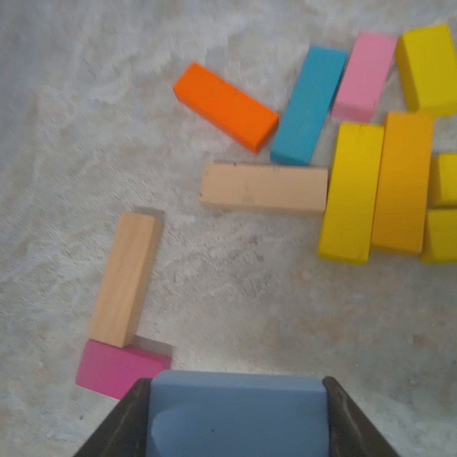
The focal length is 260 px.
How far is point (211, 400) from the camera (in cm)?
8.7
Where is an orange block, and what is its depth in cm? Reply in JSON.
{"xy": [243, 118], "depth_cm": 20.1}
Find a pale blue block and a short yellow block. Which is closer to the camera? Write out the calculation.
Pale blue block: pixel (301, 122), depth ≈ 19.4 cm
Short yellow block: pixel (344, 242), depth ≈ 16.7 cm
Comparison: 16.7 < 19.4
Answer: short yellow block
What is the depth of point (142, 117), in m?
0.236
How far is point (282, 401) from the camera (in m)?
0.087
